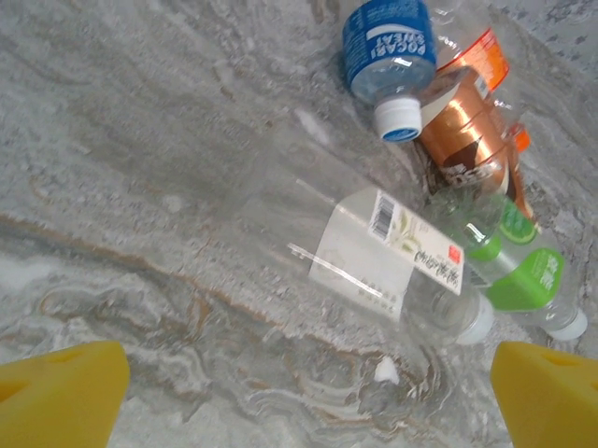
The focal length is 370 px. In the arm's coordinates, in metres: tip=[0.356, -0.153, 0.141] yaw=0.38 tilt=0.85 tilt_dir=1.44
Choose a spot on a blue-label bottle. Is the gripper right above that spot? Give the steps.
Blue-label bottle: pixel (388, 42)
Going straight down, the gripper lands at: (198, 342)
Gap right in the picture ≈ 0.093 m
Gap up in the picture ≈ 0.187 m
Picture right, in the arm's axes = (cos(yaw), sin(yaw)) = (cos(0.38), sin(0.38)) = (0.929, 0.371)
Picture up, in the arm's axes = (-sin(yaw), cos(yaw)) = (-0.371, 0.929)
Move = gap right × picture right + gap up × picture up = 0.093 × (0.929, 0.371) + 0.187 × (-0.371, 0.929) = (0.017, 0.208) m
New position = tip + move = (0.356, -0.153) + (0.017, 0.208) = (0.373, 0.055) m
Length of the move = √(0.017² + 0.208²) = 0.209 m
Lined up (within 0.02 m)? 0.209 ≥ 0.02, so no
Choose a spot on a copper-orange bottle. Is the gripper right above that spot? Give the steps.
Copper-orange bottle: pixel (462, 140)
Going straight down, the gripper lands at: (198, 342)
Gap right in the picture ≈ 0.166 m
Gap up in the picture ≈ 0.139 m
Picture right, in the arm's axes = (cos(yaw), sin(yaw)) = (cos(0.38), sin(0.38)) = (0.929, 0.371)
Picture up, in the arm's axes = (-sin(yaw), cos(yaw)) = (-0.371, 0.929)
Move = gap right × picture right + gap up × picture up = 0.166 × (0.929, 0.371) + 0.139 × (-0.371, 0.929) = (0.103, 0.191) m
New position = tip + move = (0.356, -0.153) + (0.103, 0.191) = (0.459, 0.038) m
Length of the move = √(0.103² + 0.191²) = 0.217 m
Lined up (within 0.02 m)? 0.217 ≥ 0.02, so no
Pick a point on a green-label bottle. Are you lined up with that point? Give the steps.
Green-label bottle: pixel (523, 275)
Going straight down, the gripper lands at: (198, 342)
Gap right in the picture ≈ 0.210 m
Gap up in the picture ≈ 0.043 m
Picture right, in the arm's axes = (cos(yaw), sin(yaw)) = (cos(0.38), sin(0.38)) = (0.929, 0.371)
Picture up, in the arm's axes = (-sin(yaw), cos(yaw)) = (-0.371, 0.929)
Move = gap right × picture right + gap up × picture up = 0.210 × (0.929, 0.371) + 0.043 × (-0.371, 0.929) = (0.179, 0.118) m
New position = tip + move = (0.356, -0.153) + (0.179, 0.118) = (0.535, -0.035) m
Length of the move = √(0.179² + 0.118²) = 0.214 m
Lined up (within 0.02 m)? 0.214 ≥ 0.02, so no
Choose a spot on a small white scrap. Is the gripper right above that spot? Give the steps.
Small white scrap: pixel (383, 372)
Going straight down, the gripper lands at: (198, 342)
Gap right in the picture ≈ 0.126 m
Gap up in the picture ≈ -0.022 m
Picture right, in the arm's axes = (cos(yaw), sin(yaw)) = (cos(0.38), sin(0.38)) = (0.929, 0.371)
Picture up, in the arm's axes = (-sin(yaw), cos(yaw)) = (-0.371, 0.929)
Move = gap right × picture right + gap up × picture up = 0.126 × (0.929, 0.371) + (-0.022) × (-0.371, 0.929) = (0.125, 0.026) m
New position = tip + move = (0.356, -0.153) + (0.125, 0.026) = (0.481, -0.127) m
Length of the move = √(0.125² + 0.026²) = 0.128 m
Lined up (within 0.02 m)? 0.128 ≥ 0.02, so no
